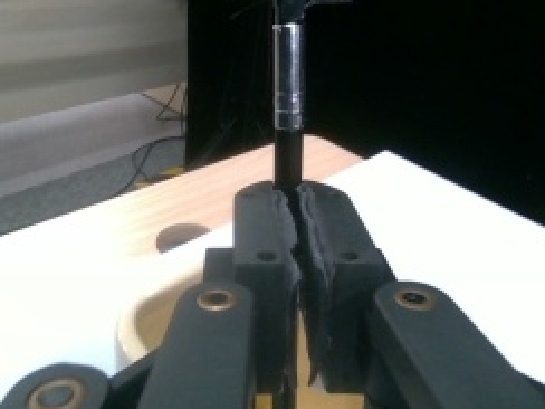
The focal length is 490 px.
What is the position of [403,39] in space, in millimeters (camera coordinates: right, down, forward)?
(234, -298, 882)

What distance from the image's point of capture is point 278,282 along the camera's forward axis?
0.08m

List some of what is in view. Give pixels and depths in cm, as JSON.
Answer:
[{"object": "cream cup", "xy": [141, 327], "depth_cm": 13.7}, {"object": "thin brow brush", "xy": [289, 92], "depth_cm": 10.0}]

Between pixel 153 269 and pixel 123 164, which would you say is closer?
pixel 153 269

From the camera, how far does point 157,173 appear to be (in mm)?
1733

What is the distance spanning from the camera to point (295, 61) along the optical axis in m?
0.10

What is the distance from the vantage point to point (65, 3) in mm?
1287

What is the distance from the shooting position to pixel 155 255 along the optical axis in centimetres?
35.1

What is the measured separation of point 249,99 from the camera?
134.5 cm

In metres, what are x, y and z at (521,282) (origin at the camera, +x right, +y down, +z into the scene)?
(0.180, 0.057, 0.364)

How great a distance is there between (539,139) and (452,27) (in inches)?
9.04

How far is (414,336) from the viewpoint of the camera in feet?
0.21

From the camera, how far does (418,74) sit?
88.6cm

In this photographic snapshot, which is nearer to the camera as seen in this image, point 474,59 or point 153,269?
point 153,269

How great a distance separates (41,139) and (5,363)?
1.59m

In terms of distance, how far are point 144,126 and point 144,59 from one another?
0.42 metres

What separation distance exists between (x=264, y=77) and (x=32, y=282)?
3.475 feet

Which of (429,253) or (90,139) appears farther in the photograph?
(90,139)
